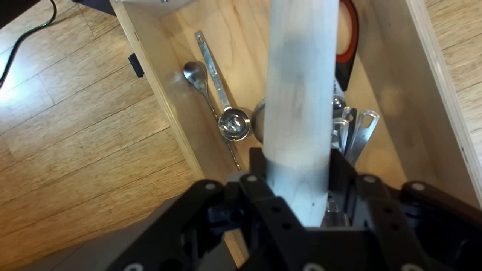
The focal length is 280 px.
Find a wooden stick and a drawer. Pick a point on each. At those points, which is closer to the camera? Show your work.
Wooden stick: at (303, 18), depth ≈ 14.3 cm
Drawer: at (419, 149), depth ≈ 34.7 cm
Compare the depths: 14.3 < 34.7
Closer: wooden stick
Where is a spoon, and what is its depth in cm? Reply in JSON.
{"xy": [194, 70], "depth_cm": 36.8}
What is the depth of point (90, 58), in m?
1.102
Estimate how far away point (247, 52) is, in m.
0.359
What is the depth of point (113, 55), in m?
1.083
